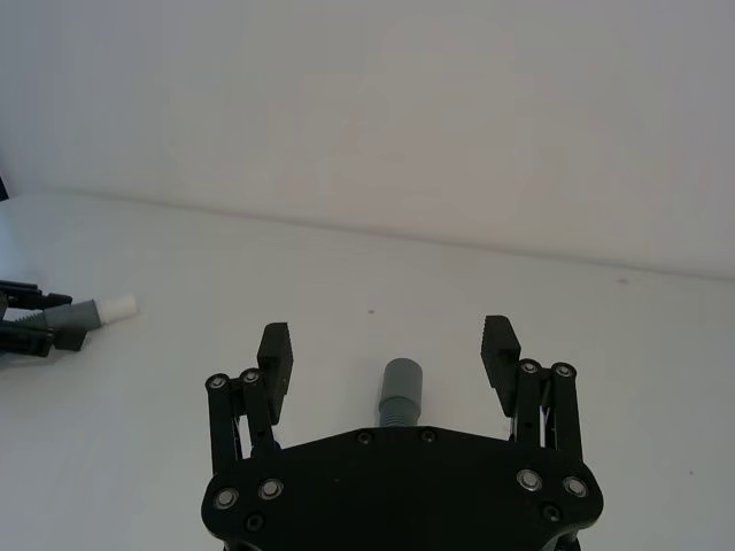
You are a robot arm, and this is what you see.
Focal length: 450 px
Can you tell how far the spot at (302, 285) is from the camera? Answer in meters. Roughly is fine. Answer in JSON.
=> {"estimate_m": 0.49}
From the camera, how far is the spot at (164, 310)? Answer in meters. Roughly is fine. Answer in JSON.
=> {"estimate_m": 0.45}
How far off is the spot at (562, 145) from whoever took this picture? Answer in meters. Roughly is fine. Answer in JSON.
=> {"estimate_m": 0.48}
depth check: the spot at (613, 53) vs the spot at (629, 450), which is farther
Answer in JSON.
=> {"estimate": "spot at (613, 53)"}
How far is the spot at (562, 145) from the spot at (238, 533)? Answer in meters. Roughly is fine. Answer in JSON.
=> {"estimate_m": 0.49}
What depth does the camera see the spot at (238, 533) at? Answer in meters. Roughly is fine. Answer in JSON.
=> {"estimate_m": 0.10}
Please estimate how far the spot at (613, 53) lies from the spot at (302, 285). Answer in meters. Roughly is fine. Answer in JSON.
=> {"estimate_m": 0.38}
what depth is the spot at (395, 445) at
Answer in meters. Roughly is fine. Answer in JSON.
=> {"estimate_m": 0.12}
